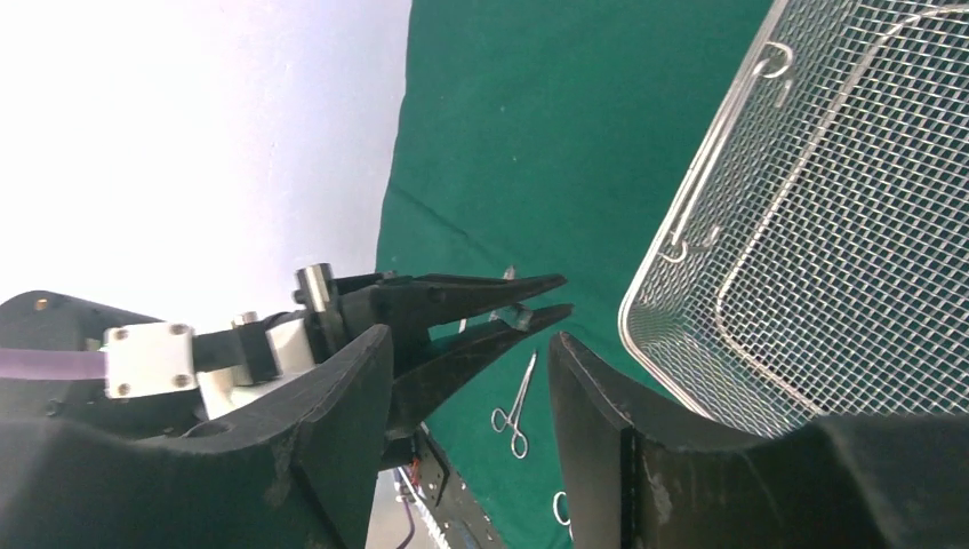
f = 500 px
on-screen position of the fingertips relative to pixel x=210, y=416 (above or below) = above
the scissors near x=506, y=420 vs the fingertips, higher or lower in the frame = lower
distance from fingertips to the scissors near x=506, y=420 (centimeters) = 42.4
